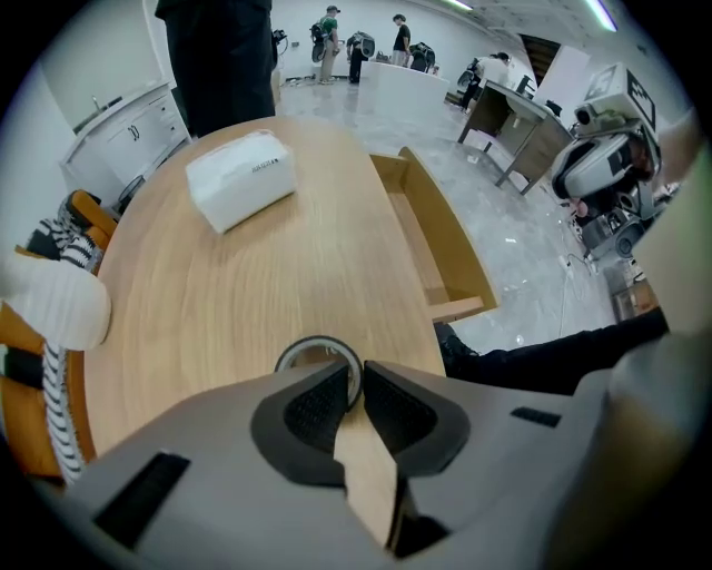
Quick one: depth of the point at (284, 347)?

roughly 11.3 cm

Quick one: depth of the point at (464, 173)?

roughly 105.6 cm

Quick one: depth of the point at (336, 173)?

roughly 19.3 cm

